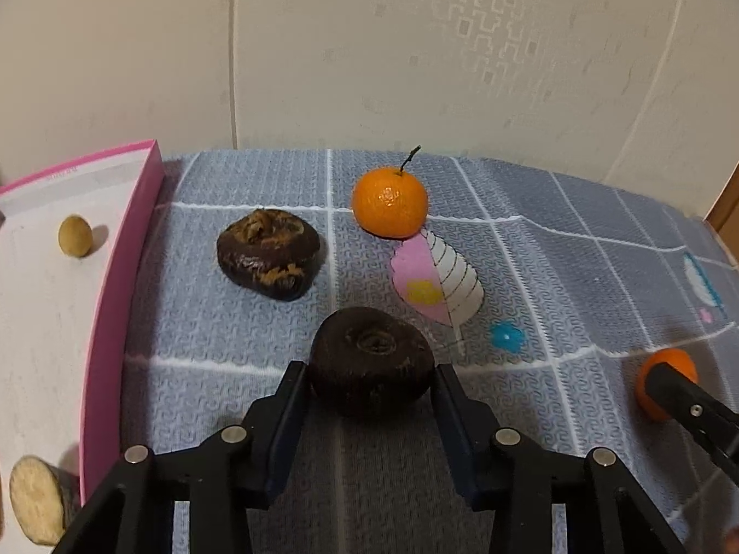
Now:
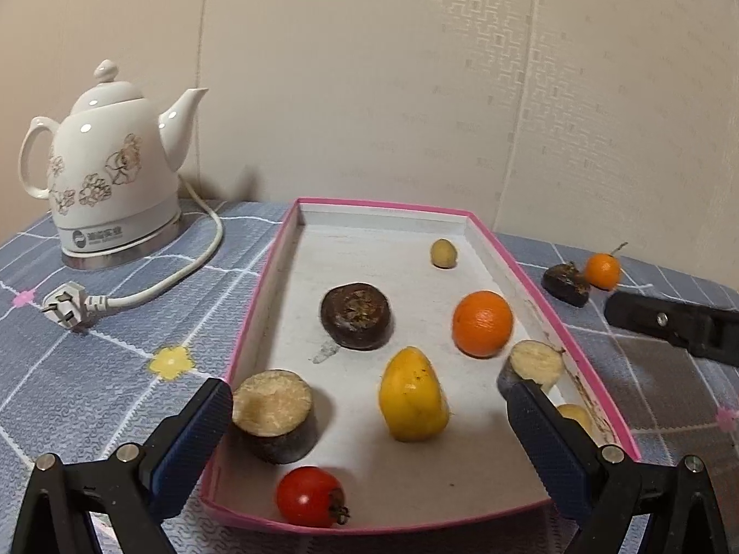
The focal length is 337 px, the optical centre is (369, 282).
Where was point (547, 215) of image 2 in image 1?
[320, 105]
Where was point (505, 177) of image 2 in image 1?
[230, 64]
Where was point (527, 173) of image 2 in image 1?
[266, 48]
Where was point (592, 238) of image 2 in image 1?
[419, 132]
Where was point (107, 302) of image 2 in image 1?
out of view
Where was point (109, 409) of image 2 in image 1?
out of view
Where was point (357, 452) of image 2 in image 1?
out of view
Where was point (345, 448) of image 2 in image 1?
out of view
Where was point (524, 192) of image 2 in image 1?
[269, 79]
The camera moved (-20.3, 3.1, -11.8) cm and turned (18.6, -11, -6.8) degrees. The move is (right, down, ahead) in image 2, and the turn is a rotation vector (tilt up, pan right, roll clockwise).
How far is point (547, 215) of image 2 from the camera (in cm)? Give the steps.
Same point in image 1: (320, 105)
Lens distortion: too large to triangulate
Estimated depth ≈ 37.8 cm
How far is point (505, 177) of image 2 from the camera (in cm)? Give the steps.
Same point in image 1: (230, 64)
Lens distortion: too large to triangulate
Estimated depth ≈ 36.2 cm
